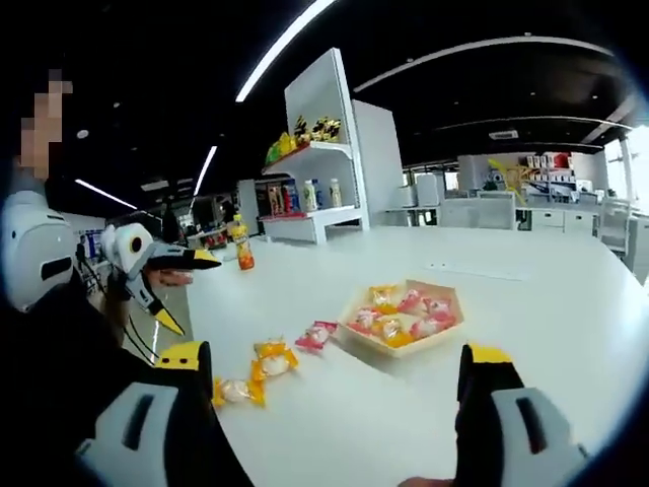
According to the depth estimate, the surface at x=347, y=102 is 1135 mm from the camera.
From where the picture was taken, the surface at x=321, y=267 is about 705 mm away.
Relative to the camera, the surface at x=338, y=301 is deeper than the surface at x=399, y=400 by 267 mm.
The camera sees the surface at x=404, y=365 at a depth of 235 mm.
